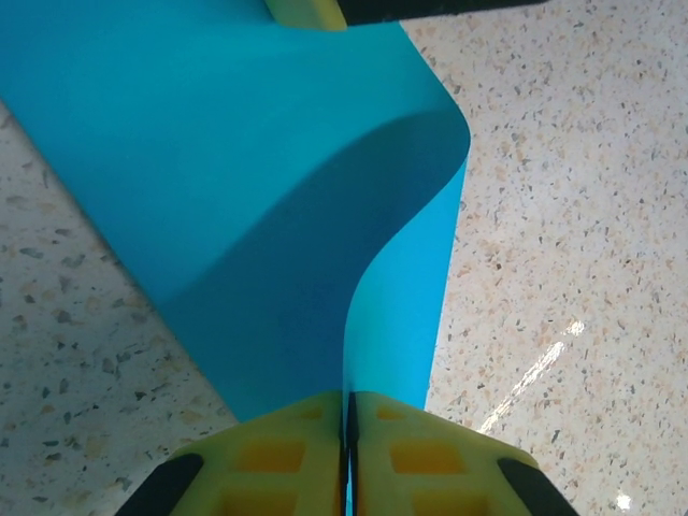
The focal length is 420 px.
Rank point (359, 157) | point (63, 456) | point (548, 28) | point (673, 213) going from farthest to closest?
1. point (673, 213)
2. point (548, 28)
3. point (359, 157)
4. point (63, 456)

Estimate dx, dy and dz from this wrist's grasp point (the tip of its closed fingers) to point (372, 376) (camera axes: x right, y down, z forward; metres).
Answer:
(0.007, -0.001, 0.023)

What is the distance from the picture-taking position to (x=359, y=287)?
0.117m

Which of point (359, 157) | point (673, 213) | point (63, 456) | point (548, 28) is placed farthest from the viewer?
point (673, 213)

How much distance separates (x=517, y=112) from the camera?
143 mm

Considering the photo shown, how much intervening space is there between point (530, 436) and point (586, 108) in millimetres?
125

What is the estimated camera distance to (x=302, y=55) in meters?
0.108

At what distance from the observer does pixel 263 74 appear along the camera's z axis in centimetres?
10.4

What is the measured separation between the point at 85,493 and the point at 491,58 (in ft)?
0.542

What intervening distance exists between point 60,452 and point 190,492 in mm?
56

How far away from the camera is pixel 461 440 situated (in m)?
0.067

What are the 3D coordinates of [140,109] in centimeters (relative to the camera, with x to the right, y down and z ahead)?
(-4.6, -3.3, 9.3)

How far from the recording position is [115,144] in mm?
91

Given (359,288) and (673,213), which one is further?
(673,213)

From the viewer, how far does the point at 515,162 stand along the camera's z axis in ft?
0.469

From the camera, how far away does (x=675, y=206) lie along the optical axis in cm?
18.6

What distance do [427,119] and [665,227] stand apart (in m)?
0.134

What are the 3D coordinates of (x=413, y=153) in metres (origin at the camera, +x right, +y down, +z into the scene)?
(0.021, -0.031, 0.124)

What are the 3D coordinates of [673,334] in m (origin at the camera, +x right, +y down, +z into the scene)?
(0.151, 0.035, 0.189)

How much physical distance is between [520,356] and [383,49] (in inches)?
4.39

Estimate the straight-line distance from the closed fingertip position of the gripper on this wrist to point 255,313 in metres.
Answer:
0.034

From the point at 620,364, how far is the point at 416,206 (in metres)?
0.122

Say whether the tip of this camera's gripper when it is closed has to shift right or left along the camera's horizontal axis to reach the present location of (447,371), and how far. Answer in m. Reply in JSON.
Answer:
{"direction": "right", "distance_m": 0.032}

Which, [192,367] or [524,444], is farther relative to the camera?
[524,444]

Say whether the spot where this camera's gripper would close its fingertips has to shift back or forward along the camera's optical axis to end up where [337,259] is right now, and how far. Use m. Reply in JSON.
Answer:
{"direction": "forward", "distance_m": 0.022}

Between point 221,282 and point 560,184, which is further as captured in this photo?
point 560,184

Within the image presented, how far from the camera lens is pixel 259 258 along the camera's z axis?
0.348 feet
